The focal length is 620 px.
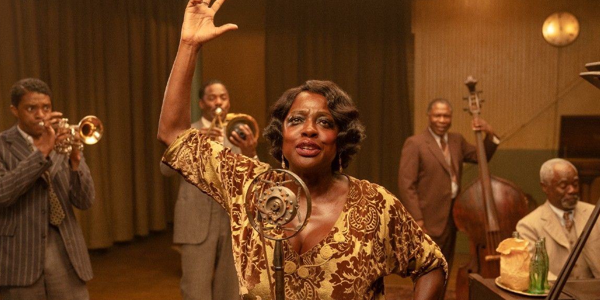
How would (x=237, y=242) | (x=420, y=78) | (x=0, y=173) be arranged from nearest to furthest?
(x=237, y=242) < (x=0, y=173) < (x=420, y=78)

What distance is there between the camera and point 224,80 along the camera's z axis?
8696mm

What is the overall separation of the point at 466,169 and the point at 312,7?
280cm

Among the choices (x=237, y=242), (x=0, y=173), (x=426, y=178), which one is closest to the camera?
(x=237, y=242)

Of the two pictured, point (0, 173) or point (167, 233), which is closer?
point (0, 173)

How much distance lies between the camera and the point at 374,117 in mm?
7900

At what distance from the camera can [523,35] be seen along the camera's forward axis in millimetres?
7173

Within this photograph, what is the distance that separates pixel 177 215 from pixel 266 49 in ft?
15.9

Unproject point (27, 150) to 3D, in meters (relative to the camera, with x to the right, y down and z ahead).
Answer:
(-1.33, 0.00, 3.09)

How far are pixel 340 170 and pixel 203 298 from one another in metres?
2.01

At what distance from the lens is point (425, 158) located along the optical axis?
4759 mm

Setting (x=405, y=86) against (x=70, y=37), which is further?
(x=405, y=86)

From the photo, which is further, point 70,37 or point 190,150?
point 70,37

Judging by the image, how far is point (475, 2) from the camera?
24.1 ft

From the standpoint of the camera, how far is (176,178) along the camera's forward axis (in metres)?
8.24

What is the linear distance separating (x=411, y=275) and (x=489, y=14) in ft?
20.2

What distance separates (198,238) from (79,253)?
2.08 feet

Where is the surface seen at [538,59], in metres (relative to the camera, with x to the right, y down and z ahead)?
(2.76, -1.05, 7.11)

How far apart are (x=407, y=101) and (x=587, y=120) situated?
209cm

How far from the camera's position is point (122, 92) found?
7237 mm

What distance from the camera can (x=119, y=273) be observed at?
20.5 feet

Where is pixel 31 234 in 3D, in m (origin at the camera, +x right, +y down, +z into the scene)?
(-1.29, 0.41, 3.04)

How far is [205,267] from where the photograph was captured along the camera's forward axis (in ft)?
11.6
